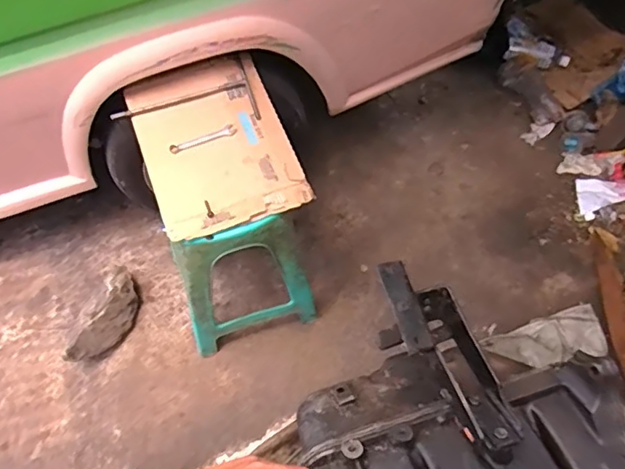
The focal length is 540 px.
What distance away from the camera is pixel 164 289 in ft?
4.729

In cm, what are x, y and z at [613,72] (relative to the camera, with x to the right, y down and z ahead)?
(90.4, -48.3, 173.9)

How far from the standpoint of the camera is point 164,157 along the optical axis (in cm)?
107.3

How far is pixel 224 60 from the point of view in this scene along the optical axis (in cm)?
114.2

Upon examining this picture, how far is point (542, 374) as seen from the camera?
640 millimetres

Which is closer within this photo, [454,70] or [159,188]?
[159,188]

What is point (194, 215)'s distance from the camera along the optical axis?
102.7cm

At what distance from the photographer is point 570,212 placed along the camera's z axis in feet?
5.066

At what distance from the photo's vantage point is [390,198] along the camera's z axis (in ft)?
5.227

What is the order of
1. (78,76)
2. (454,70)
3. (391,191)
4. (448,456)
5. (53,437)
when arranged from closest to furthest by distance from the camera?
1. (448,456)
2. (78,76)
3. (53,437)
4. (391,191)
5. (454,70)

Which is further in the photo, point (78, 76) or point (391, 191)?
point (391, 191)

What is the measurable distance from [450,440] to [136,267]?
1.082 m

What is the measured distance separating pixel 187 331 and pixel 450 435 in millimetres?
914

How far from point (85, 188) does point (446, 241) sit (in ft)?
3.170

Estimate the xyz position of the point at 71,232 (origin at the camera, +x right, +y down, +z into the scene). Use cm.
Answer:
(-70.4, -0.5, 153.3)

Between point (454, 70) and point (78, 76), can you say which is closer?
point (78, 76)

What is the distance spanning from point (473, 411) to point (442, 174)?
3.668ft

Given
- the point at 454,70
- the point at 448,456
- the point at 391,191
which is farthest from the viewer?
the point at 454,70

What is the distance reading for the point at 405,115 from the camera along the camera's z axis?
1708mm

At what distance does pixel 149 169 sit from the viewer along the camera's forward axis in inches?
41.77

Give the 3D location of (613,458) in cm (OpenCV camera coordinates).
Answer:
(31.8, 23.9, 58.1)

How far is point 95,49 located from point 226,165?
321mm

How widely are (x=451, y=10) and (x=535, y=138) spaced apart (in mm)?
590
